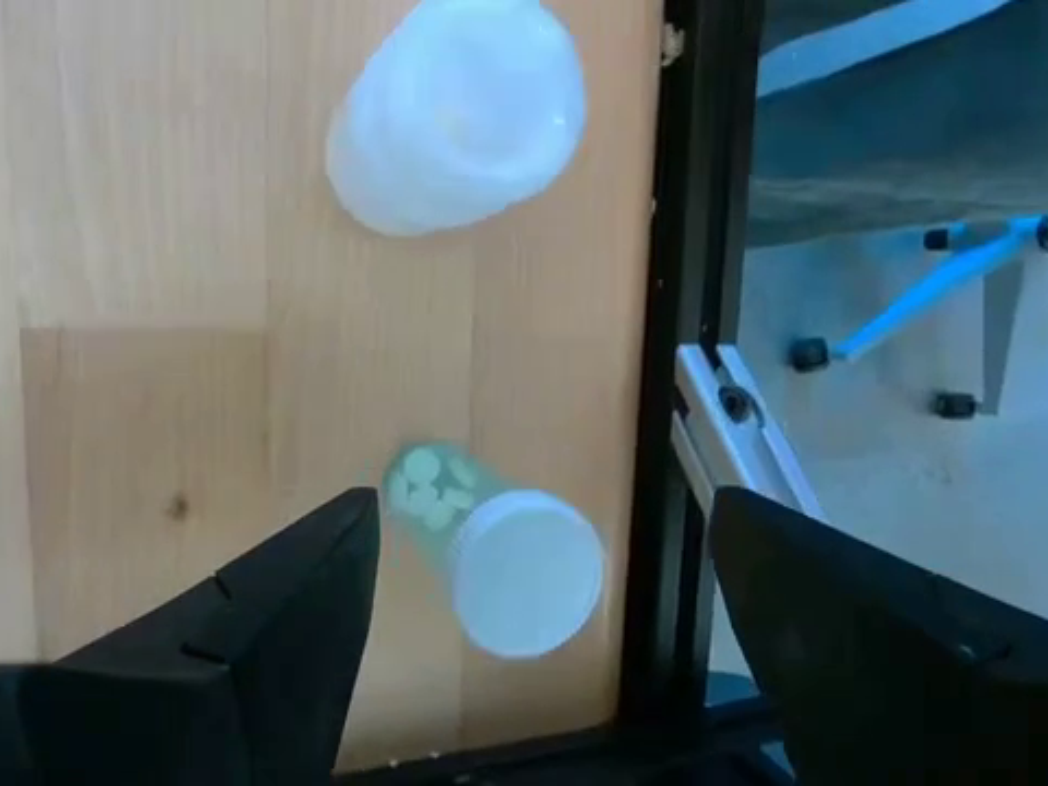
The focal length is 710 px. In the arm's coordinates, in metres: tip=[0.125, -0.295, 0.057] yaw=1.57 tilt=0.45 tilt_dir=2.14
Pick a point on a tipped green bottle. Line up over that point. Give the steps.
Tipped green bottle: at (492, 546)
Where the gripper would land: (531, 516)
Offset right in the image ≈ -0.007 m
Offset up in the image ≈ -0.004 m
Image right, in the arm's axes = (cos(yaw), sin(yaw)) = (cos(1.57), sin(1.57)) = (0.001, 1.000)
Image up, in the arm's axes = (-sin(yaw), cos(yaw)) = (-1.000, 0.001)
Move = offset right × image right + offset up × image up = -0.007 × (0.001, 1.000) + (-0.004) × (-1.000, 0.001) = (0.004, -0.007) m
Goal = tip + move = (0.125, -0.295) + (0.004, -0.007) = (0.129, -0.302) m
Distance to move = √(0.004² + (-0.007)²) = 0.008 m
Lined up already (within 0.02 m)? 0.008 < 0.02, so yes
